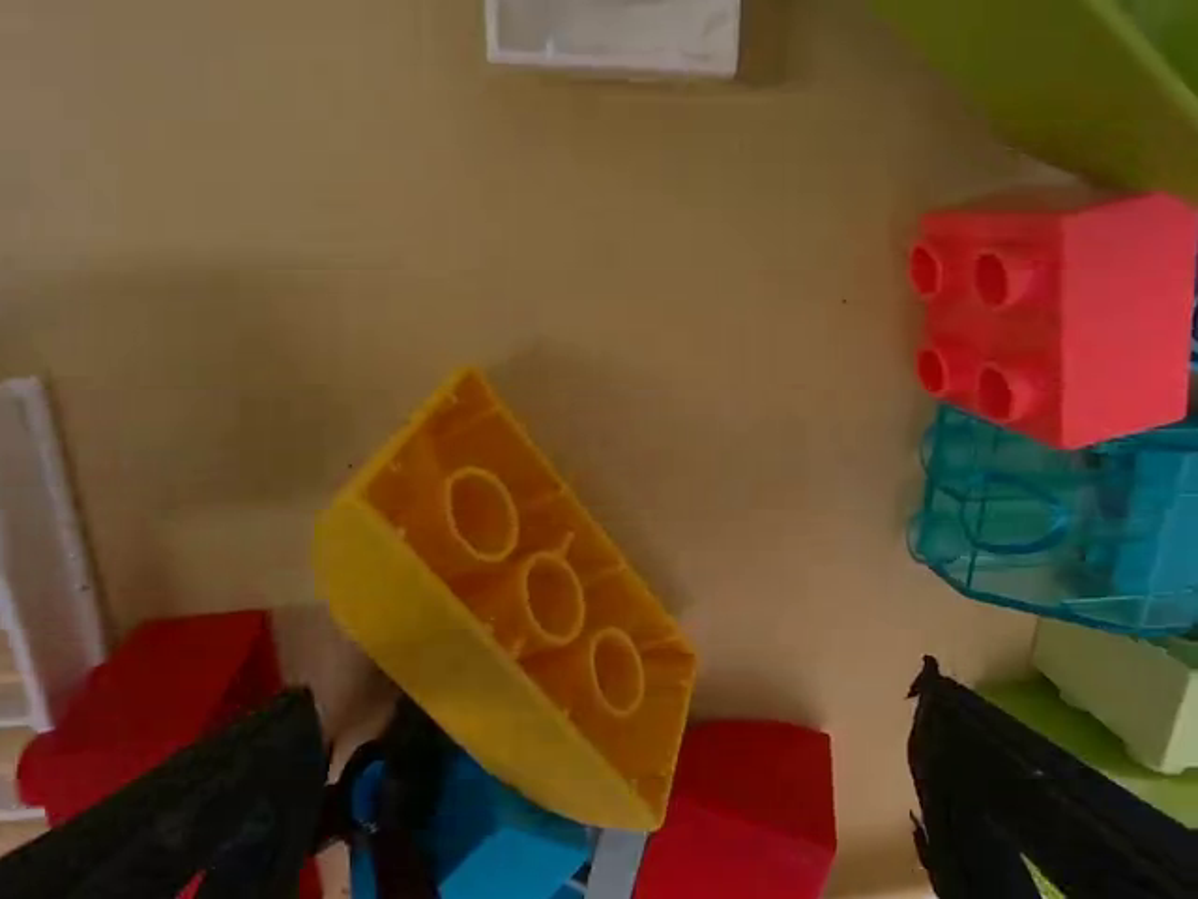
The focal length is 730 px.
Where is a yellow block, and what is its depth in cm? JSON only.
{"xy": [463, 566], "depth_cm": 9.4}
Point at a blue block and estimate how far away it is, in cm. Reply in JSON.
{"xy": [500, 847], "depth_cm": 10.1}
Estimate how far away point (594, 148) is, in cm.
10.7
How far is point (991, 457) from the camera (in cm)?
12.4
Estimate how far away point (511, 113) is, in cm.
10.3
